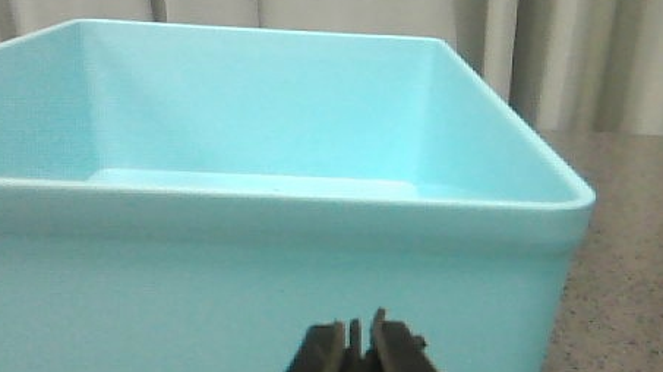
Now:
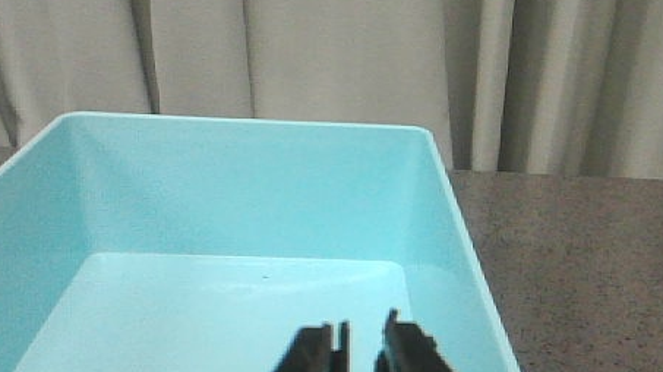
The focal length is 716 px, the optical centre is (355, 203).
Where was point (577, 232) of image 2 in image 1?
[590, 170]
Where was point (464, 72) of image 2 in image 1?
[473, 26]
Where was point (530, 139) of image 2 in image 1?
[539, 98]
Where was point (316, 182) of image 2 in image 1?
[328, 96]
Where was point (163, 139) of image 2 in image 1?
[173, 48]
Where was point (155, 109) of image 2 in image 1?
hidden
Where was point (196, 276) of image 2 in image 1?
[205, 189]
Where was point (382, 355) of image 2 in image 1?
on the gripper
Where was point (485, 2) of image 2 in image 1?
out of view
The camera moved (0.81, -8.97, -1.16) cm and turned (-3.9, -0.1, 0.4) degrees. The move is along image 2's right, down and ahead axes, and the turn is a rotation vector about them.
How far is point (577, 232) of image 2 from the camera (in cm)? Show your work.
Match in image 1: (590, 170)
Lens distortion: small
Without the rotation = (590, 170) rotated by (3.9, 0.1, -0.4) degrees = (592, 119)
Shift in y = 119 - 232 = -113 px
Pixels from centre = 119 - 203 = -84 px
Depth = (focal length · move down - pixels from centre · move ahead) / shift = (716 · (-8.97) - (-84) · (-1.16)) / (-113) = (-6422.52 - 97.44) / (-113) = -6519.96 / (-113) = 57.7 cm
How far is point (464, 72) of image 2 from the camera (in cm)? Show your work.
Match in image 1: (473, 26)
Lens distortion: small
Without the rotation = (473, 26) rotated by (3.9, 0.1, -0.4) degrees = (475, -28)
Shift in y = -28 - 72 = -100 px
Pixels from centre = -28 - 203 = -231 px
Depth = (focal length · move down - pixels from centre · move ahead) / shift = (716 · (-8.97) - (-231) · (-1.16)) / (-100) = (-6422.52 - 267.96) / (-100) = -6690.48 / (-100) = 66.9 cm
